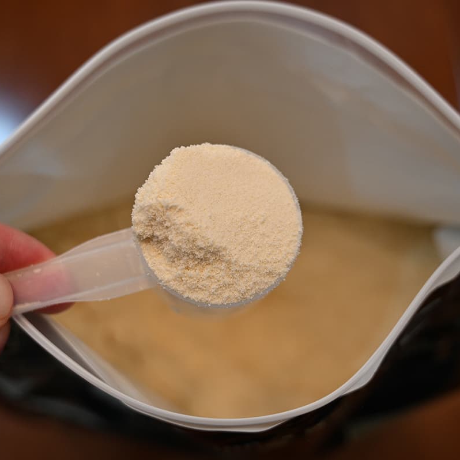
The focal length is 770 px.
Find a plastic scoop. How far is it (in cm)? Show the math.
Position in the image: (105, 273)
Edge pixels: (13, 287), (300, 240)
Apparent size = √((300 − 13)² + (287 − 240)²) = 291 px
Physical size ≈ 9.2 cm
Distance = focal length × physical size / apparent size = 770 × 9.2 / 291 = 24.3 cm
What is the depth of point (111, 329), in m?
0.290
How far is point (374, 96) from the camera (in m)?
0.273
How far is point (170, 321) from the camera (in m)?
0.305
